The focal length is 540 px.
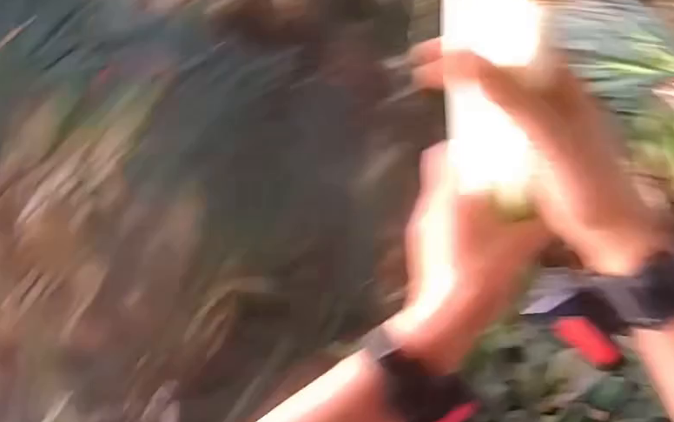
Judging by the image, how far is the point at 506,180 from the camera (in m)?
0.32

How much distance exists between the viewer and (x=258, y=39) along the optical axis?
1.56 m

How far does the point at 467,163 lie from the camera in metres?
0.33

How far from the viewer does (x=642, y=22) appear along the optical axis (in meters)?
1.05

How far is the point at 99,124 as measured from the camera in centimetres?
102.2

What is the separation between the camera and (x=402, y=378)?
31.4cm

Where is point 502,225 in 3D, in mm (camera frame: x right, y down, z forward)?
(102, 8, 320)

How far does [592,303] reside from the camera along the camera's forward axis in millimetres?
257

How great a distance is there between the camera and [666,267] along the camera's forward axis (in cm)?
23.3

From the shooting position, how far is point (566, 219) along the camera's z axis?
25.2 centimetres

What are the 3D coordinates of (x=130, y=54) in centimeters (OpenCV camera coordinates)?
(-50.2, -39.2, 120.9)
